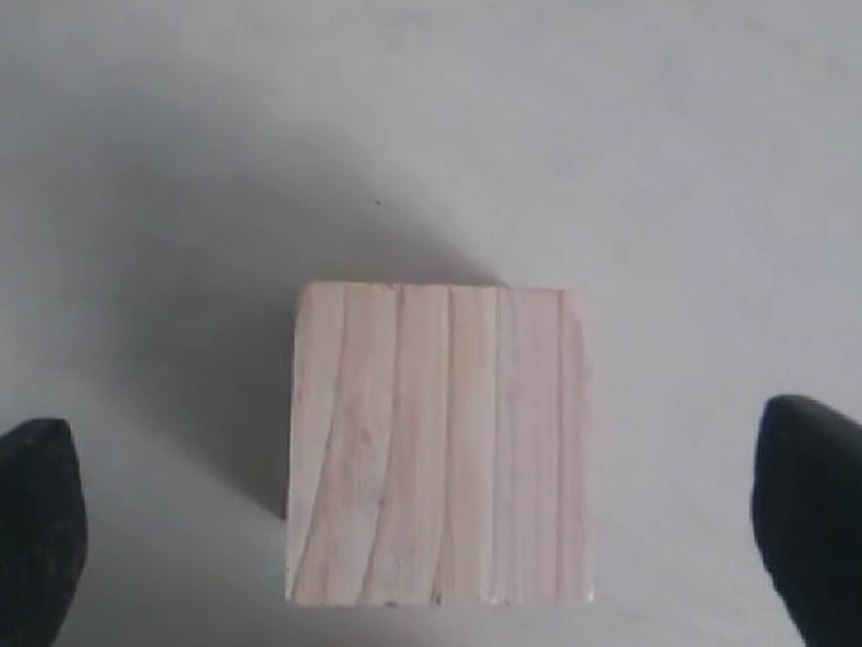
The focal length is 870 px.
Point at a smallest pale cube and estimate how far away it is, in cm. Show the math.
Location: (438, 485)
Edges: (439, 286), (439, 603)
Span in the image = 603 - 286 = 317 px
Real span ~ 6.0 cm
Depth = focal length * real span / span in the image = 870 * 6.0 / 317 = 16.5 cm
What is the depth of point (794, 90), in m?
0.25
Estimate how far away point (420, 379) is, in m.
0.17
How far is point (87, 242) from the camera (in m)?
0.23
